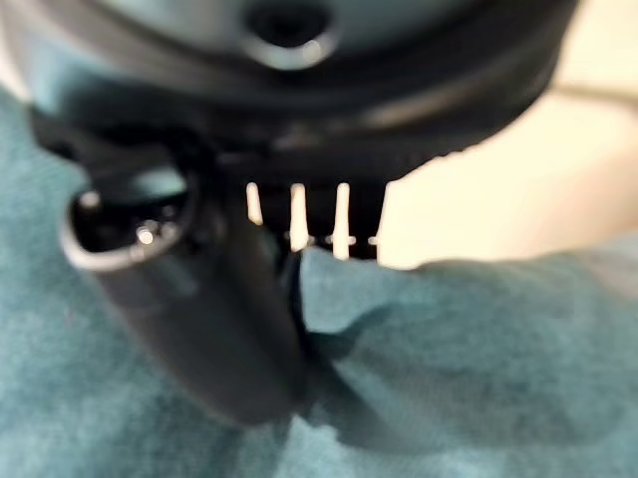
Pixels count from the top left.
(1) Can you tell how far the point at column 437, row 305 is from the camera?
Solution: 0.104 m
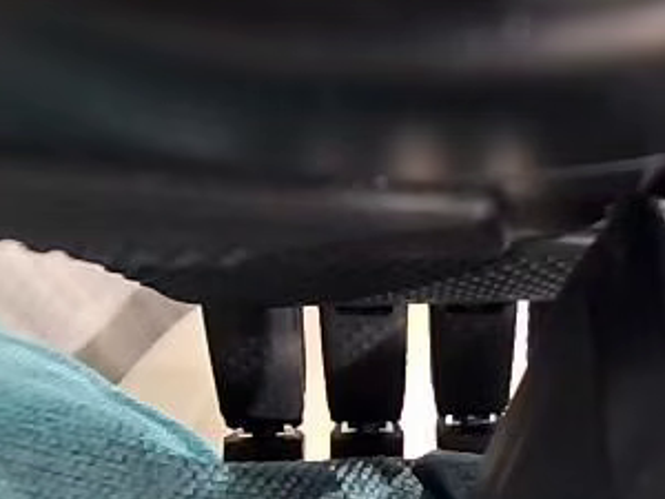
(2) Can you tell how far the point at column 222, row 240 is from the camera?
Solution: 0.077 m
